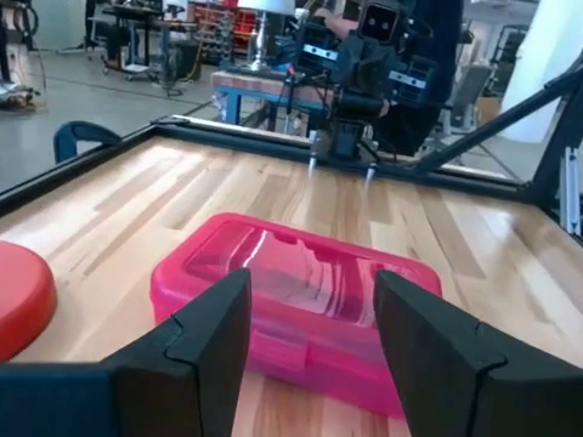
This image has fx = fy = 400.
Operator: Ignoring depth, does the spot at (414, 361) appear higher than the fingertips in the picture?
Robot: no
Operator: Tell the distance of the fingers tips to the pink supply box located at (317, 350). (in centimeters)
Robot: 15.6
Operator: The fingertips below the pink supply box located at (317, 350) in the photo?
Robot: no
